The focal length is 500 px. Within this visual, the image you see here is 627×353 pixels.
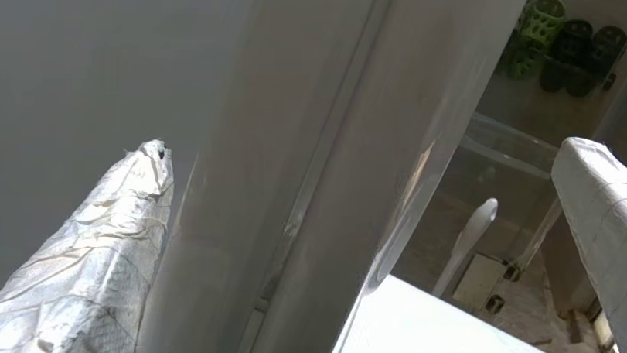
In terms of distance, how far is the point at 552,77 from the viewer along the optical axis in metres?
1.379

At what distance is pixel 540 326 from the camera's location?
1.057 m

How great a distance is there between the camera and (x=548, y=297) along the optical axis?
118.7 centimetres

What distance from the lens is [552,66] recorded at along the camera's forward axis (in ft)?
4.492

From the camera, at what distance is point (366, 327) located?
414 millimetres

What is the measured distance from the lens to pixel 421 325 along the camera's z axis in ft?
1.438

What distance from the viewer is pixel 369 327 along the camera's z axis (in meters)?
0.415

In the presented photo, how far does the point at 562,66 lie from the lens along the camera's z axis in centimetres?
136.2
